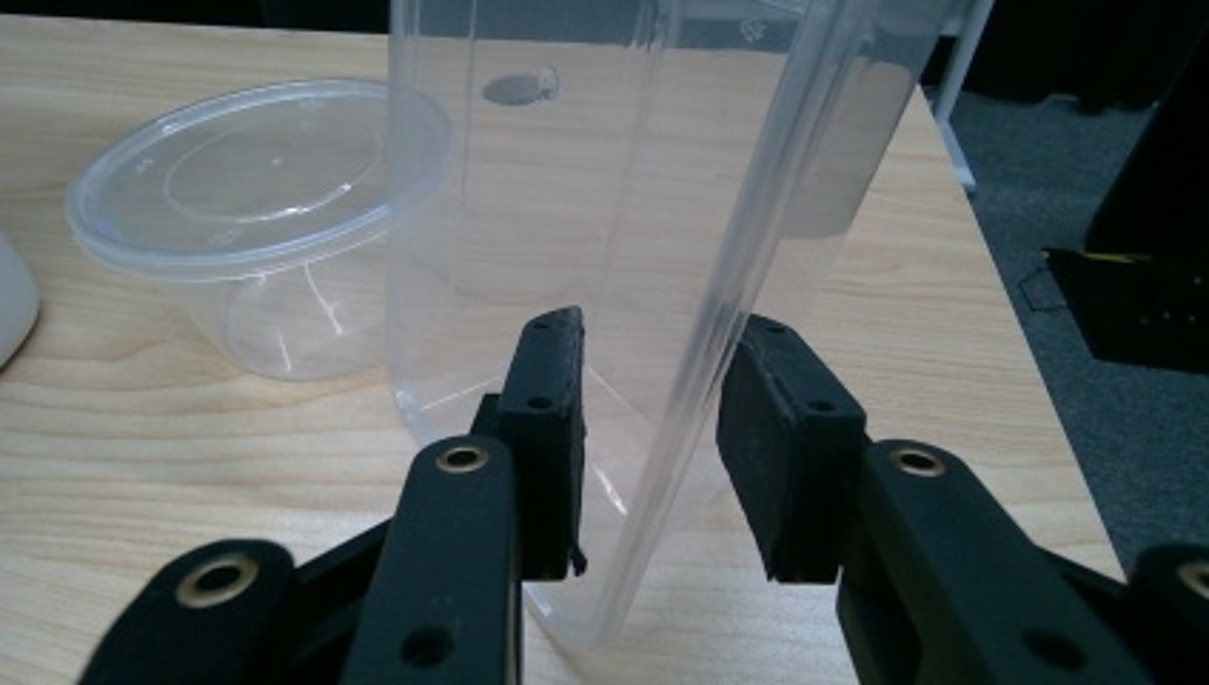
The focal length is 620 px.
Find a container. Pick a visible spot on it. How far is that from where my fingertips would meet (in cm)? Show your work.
Where the fingertips would meet: pixel (652, 378), depth ≈ 11.2 cm
Container: pixel (229, 204), depth ≈ 21.0 cm
Ahead = object depth - fingertip depth = 21.0 - 11.2 = 9.8 cm
Right of the fingertips ≈ -13.6 cm
Down from the fingertips ≈ -5.4 cm
Total distance = √(ahead² + right² + down²) = √(9.8² + (-13.6)² + (-5.4)²) = 17.6 cm
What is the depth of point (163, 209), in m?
0.200
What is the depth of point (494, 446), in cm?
7.3
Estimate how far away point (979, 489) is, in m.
0.066
